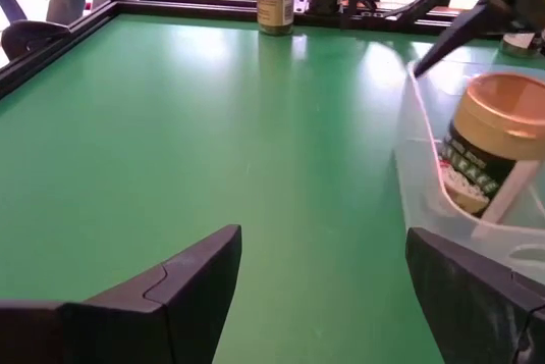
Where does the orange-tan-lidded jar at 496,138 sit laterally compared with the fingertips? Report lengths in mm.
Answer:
111 mm right.
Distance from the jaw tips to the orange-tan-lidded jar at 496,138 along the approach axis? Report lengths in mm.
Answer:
Looks like 99 mm.
